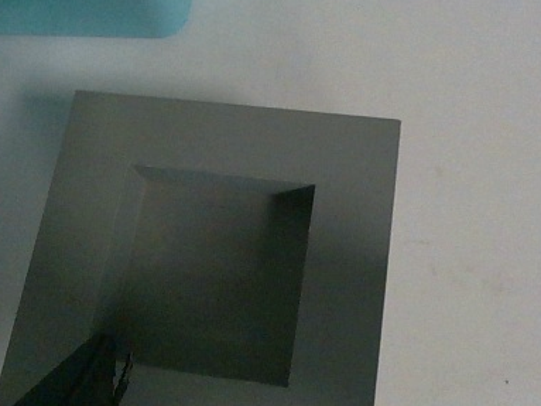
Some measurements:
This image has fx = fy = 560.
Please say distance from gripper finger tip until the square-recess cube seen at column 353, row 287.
3.3cm
